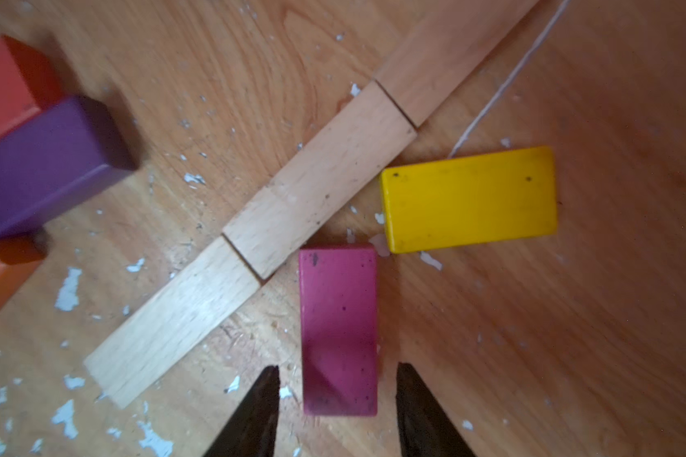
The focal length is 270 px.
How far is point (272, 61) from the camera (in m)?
0.112
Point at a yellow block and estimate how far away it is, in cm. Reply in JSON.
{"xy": [468, 200], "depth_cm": 10.0}
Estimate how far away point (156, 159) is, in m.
0.118
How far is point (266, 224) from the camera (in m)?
0.103
